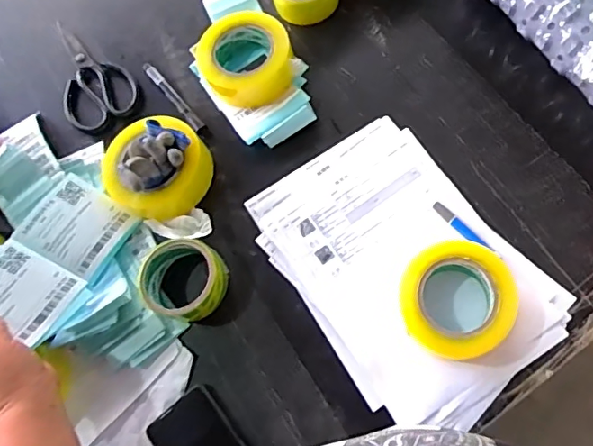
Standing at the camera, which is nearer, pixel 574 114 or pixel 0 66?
pixel 574 114

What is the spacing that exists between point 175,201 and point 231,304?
0.481 ft

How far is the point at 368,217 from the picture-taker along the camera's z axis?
2.052 ft

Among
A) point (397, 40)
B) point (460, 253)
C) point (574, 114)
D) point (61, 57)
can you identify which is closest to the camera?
point (460, 253)

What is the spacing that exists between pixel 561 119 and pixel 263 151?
390mm

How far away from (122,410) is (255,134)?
357mm

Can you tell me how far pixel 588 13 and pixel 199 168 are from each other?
50.3 cm

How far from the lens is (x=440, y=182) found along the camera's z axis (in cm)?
61.8

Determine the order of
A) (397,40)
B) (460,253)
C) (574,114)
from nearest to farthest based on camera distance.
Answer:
(460,253), (574,114), (397,40)

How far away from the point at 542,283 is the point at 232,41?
51.0 cm

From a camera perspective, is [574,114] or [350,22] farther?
[350,22]

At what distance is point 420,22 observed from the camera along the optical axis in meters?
0.721

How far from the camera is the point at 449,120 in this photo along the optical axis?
0.650 metres

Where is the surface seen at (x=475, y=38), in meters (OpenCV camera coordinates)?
(0.256, -0.263, 0.701)

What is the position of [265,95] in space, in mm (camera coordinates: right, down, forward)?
(-40, -173, 703)

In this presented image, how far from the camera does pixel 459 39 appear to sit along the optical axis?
70.3cm

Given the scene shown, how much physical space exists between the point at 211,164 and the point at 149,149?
3.02 inches

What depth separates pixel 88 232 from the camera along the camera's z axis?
0.654 m

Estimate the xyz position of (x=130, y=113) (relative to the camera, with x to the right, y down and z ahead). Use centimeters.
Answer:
(-22.5, -15.1, 74.1)

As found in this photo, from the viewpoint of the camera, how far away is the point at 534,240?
0.584 m

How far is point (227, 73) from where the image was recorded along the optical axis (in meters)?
0.710

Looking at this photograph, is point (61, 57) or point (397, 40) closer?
point (397, 40)

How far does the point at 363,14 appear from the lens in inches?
28.67
